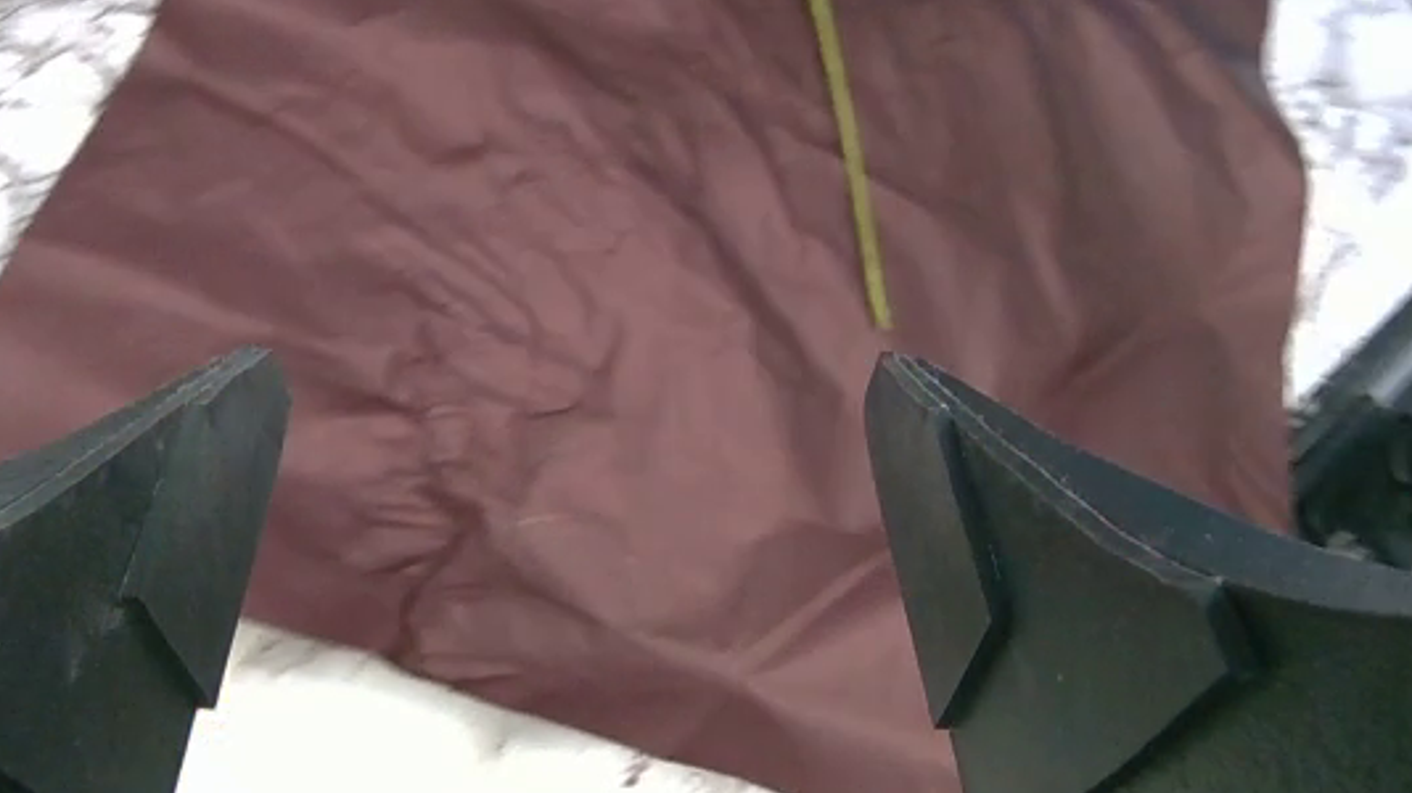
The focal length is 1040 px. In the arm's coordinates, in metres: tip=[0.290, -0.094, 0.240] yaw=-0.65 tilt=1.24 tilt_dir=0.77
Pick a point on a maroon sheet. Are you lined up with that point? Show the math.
Maroon sheet: pixel (466, 130)
Spot straight below the gripper: (336, 504)
Gap right in the picture ≈ 0.036 m
Gap up in the picture ≈ 0.139 m
Picture right, in the arm's axes = (cos(yaw), sin(yaw)) = (cos(-0.65), sin(-0.65)) = (0.796, -0.605)
Picture up, in the arm's axes = (-sin(yaw), cos(yaw)) = (0.605, 0.796)
Move = gap right * picture right + gap up * picture up = 0.036 * (0.796, -0.605) + 0.139 * (0.605, 0.796) = (0.113, 0.089) m
Goal = tip + move = (0.290, -0.094) + (0.113, 0.089) = (0.403, -0.005) m
Distance to move = sqrt(0.113^2 + 0.089^2) = 0.144 m
Lined up (within 0.02 m)? 0.144 >= 0.02, so no
